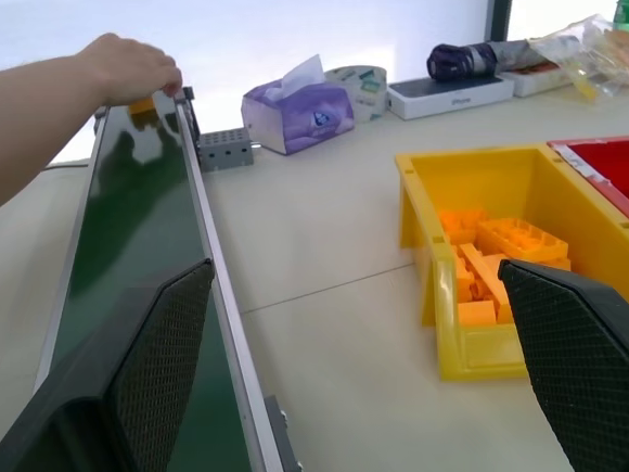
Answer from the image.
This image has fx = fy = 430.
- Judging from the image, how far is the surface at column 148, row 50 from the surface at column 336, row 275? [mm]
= 334
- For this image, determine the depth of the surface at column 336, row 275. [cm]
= 34.4
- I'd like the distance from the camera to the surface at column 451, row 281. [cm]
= 23.0
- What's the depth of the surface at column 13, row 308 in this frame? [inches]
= 13.5
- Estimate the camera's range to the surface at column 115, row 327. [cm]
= 6.8
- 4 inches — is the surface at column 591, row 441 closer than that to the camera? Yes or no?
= Yes.
